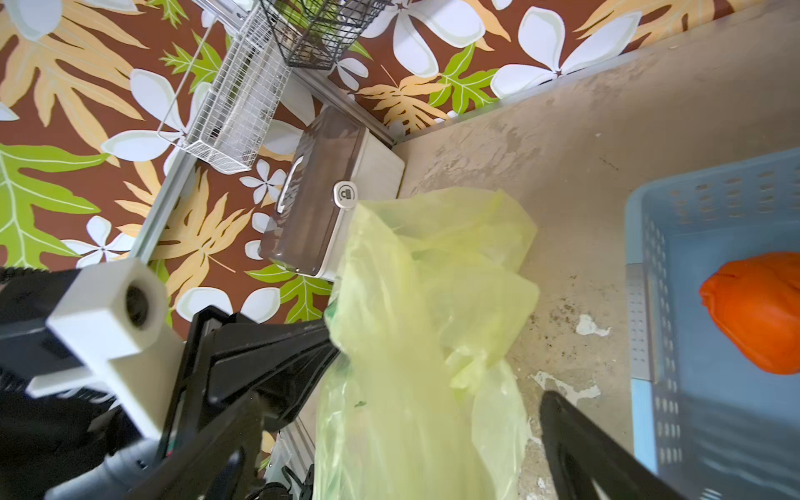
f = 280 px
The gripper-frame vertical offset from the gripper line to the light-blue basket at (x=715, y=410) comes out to 0.113 m down.
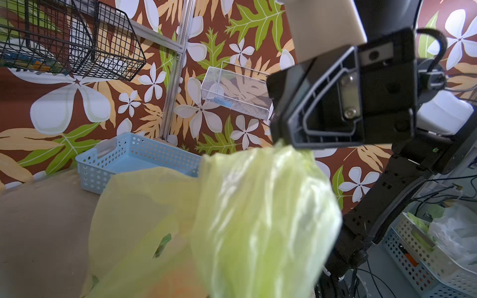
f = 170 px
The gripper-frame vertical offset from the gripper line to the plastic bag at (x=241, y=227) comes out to 0.038 m up.
